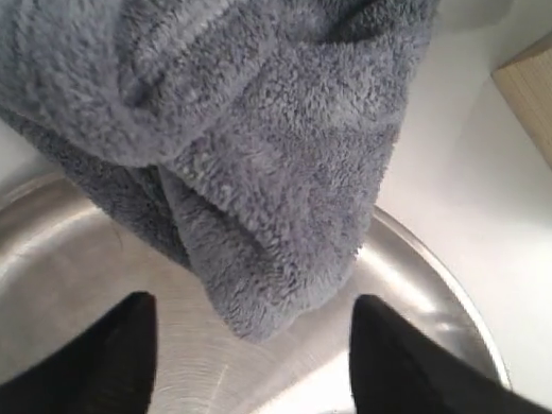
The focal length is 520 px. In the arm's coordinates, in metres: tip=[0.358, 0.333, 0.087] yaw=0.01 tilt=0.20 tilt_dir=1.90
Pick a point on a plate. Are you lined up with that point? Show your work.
Plate: pixel (4, 286)
Spot straight below the gripper: (258, 310)
Gap right in the image ≈ -0.106 m
Gap up in the image ≈ -0.015 m, after correcting for the viewing angle (in raw pixels, the point is above the landing spot)
Image right, in the arm's axes = (cos(yaw), sin(yaw)) = (cos(0.01), sin(0.01)) = (1.000, 0.010)
Image up, in the arm's axes = (-sin(yaw), cos(yaw)) = (-0.010, 1.000)
Move = gap right × image right + gap up × image up = -0.106 × (1.000, 0.010) + (-0.015) × (-0.010, 1.000) = (-0.106, -0.016) m
Target = tip + move = (0.358, 0.333) + (-0.106, -0.016) = (0.252, 0.317) m
Length of the move = √((-0.106)² + (-0.016)²) = 0.107 m
Lined up (within 0.02 m)? 0.107 ≥ 0.02, so no
